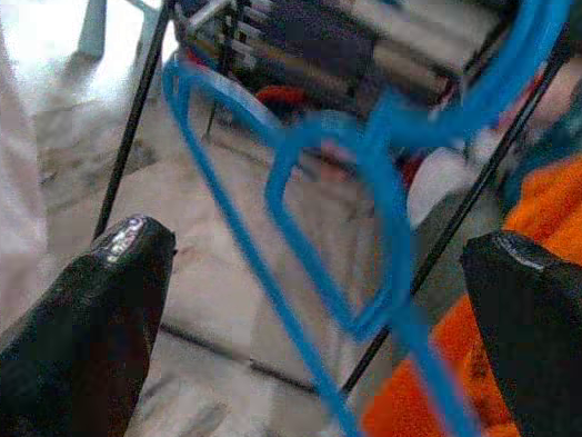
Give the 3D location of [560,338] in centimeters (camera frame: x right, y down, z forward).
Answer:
(4.2, 1.9, 6.9)

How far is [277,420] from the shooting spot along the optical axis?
0.847 m

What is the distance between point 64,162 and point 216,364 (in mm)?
597

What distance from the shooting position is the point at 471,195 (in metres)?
0.732

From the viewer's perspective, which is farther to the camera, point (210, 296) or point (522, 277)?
point (210, 296)

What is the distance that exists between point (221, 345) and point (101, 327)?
88.7 centimetres

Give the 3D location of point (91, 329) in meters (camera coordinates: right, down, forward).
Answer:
(-0.028, 0.016, 0.063)

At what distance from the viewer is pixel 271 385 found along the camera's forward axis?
893mm

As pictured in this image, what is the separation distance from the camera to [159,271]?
8.8 centimetres

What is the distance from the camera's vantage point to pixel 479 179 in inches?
28.47

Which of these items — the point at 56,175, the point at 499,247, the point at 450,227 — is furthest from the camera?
the point at 56,175

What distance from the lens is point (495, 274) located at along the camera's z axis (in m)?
0.089

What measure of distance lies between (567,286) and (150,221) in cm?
7.6

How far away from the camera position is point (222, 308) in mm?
960

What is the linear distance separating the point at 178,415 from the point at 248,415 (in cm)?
12.9

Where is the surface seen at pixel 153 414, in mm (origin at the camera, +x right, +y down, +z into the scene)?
(-249, 355, 802)

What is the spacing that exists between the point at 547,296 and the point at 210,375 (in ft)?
2.864

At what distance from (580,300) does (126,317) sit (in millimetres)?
71

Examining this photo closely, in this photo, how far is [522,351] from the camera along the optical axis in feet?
0.260

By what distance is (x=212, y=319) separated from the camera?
36.86 inches

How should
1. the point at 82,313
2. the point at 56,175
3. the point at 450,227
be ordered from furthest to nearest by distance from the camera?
the point at 56,175
the point at 450,227
the point at 82,313

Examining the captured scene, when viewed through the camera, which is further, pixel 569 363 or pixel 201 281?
pixel 201 281

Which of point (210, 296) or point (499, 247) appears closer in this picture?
point (499, 247)
